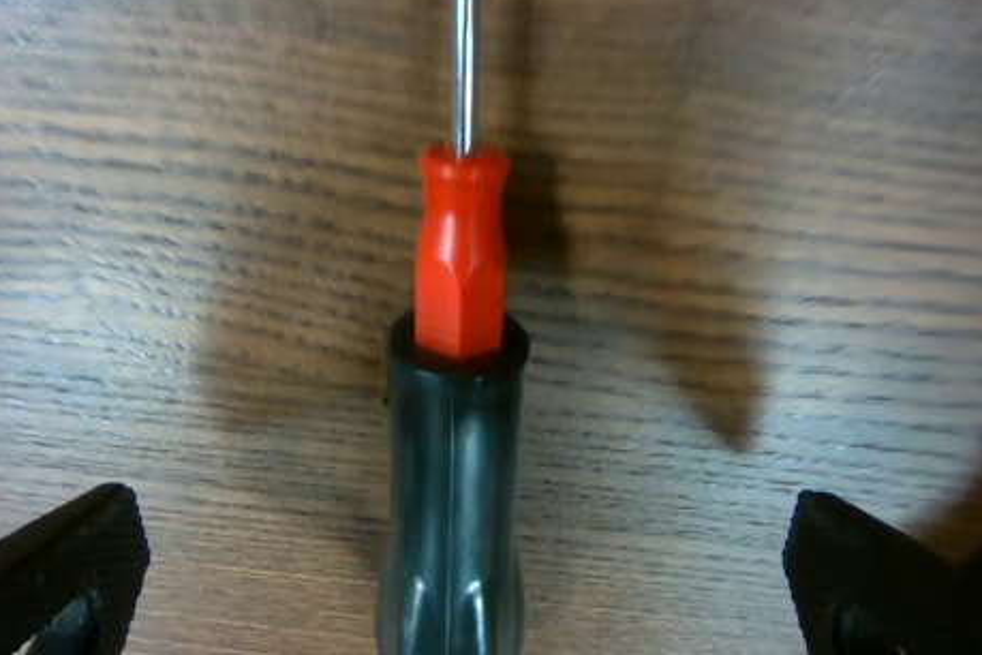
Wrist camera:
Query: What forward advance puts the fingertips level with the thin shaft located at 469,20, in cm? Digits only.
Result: 1.2
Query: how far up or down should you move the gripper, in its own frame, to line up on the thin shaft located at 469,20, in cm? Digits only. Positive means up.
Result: 6.4
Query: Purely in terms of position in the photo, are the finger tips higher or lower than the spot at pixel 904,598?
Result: higher
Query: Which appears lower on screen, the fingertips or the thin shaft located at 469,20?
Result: the fingertips
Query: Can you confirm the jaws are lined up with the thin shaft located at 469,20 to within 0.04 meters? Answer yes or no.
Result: no
